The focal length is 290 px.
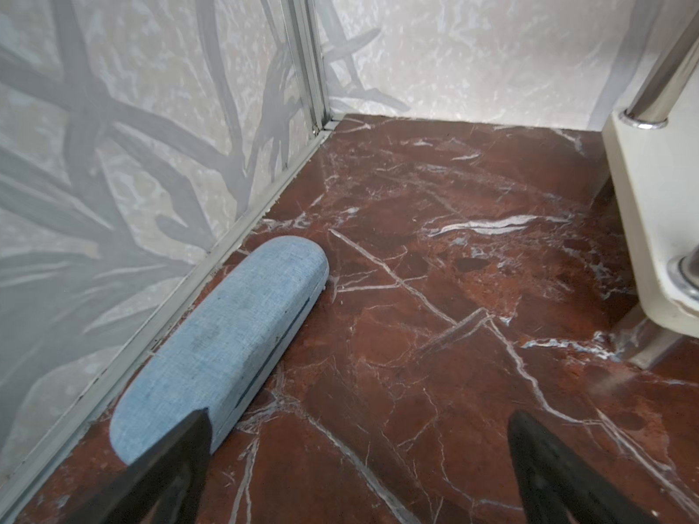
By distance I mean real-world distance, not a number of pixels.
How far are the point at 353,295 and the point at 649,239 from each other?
0.591 ft

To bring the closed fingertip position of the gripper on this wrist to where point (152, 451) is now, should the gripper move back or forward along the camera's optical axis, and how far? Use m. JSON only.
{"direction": "back", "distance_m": 0.017}

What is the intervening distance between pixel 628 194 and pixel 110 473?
34.7 cm

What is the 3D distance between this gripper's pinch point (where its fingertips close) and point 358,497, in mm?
85

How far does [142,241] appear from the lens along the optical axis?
28.7cm

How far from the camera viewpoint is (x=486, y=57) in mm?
364

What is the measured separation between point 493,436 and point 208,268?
30.8 centimetres

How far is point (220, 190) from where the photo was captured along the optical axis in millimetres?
359

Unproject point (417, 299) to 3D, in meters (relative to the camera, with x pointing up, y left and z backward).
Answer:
(-0.027, -0.052, -0.221)

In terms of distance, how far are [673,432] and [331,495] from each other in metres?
0.183

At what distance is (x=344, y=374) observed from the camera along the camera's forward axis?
19.3 centimetres

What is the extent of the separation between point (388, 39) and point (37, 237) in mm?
418

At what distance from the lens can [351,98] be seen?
0.466m

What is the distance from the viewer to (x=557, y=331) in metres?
0.191

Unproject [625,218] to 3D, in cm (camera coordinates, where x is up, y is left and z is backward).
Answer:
(2.6, -17.2, -17.5)

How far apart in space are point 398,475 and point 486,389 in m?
0.069

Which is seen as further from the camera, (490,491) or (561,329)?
(561,329)

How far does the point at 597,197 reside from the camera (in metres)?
0.266

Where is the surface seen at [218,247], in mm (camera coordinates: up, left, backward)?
(16, 155, -359)

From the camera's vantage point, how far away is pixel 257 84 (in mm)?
378

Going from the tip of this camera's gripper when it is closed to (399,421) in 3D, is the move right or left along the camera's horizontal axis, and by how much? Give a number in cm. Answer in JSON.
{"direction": "right", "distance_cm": 2.6}

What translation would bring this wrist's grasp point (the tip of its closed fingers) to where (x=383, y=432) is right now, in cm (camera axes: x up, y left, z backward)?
(-4.1, -1.6, -7.5)

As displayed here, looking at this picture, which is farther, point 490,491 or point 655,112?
point 655,112

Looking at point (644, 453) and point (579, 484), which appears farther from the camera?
point (644, 453)

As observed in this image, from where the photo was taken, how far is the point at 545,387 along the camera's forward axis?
0.561 ft

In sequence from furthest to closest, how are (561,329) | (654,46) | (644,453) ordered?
(654,46), (561,329), (644,453)

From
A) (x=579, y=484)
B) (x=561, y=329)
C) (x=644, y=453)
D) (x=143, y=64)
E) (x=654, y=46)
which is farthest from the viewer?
(x=654, y=46)
